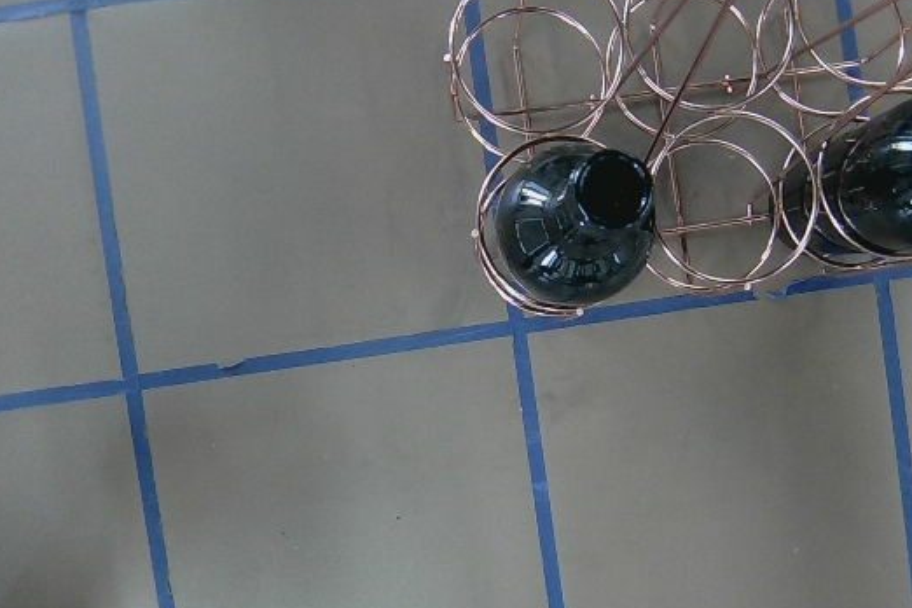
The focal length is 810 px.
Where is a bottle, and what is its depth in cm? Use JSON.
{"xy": [575, 210], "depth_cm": 26.5}
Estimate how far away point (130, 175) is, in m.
0.503
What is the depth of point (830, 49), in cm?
52.4
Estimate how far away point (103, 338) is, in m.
0.506
